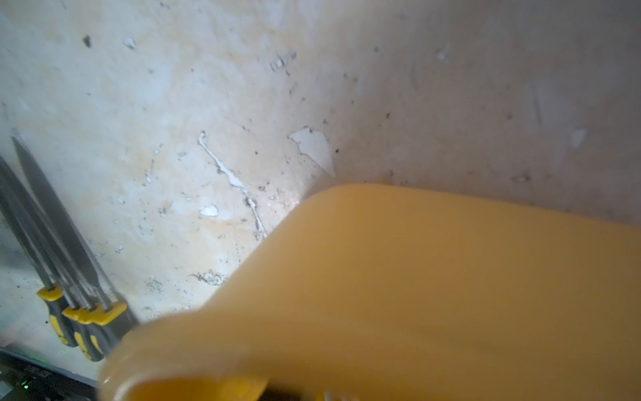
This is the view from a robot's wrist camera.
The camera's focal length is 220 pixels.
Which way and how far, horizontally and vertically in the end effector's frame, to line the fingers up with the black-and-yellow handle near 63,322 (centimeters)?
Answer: It's 21.6 centimeters left and 7.7 centimeters down.
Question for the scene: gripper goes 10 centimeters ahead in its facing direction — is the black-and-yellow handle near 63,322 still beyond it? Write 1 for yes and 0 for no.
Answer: 0
